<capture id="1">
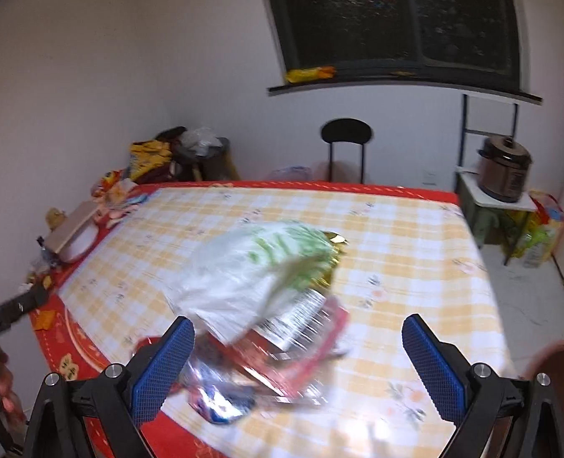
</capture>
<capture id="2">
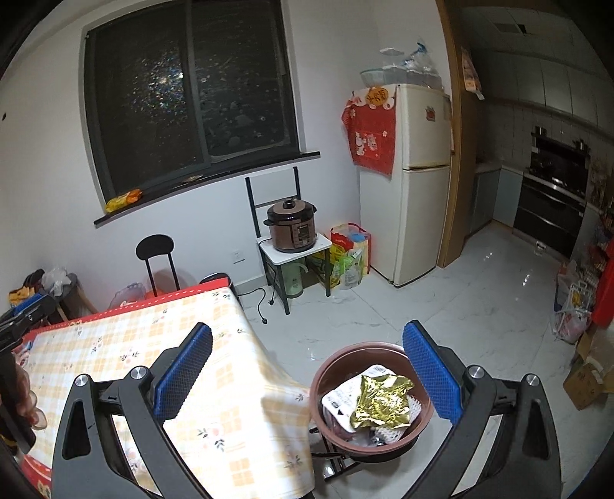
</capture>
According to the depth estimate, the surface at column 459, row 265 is 176.2 centimetres from the camera.
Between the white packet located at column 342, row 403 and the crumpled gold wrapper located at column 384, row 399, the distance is 8.7 centimetres.
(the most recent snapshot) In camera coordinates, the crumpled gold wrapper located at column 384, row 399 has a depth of 39.3 centimetres.
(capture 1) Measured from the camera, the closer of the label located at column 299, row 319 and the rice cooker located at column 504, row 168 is the label.
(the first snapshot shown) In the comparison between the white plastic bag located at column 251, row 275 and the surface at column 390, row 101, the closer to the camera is the white plastic bag located at column 251, row 275.
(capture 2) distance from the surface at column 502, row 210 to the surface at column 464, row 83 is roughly 184.5 centimetres
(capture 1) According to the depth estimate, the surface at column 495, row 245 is 118.6 centimetres from the camera.
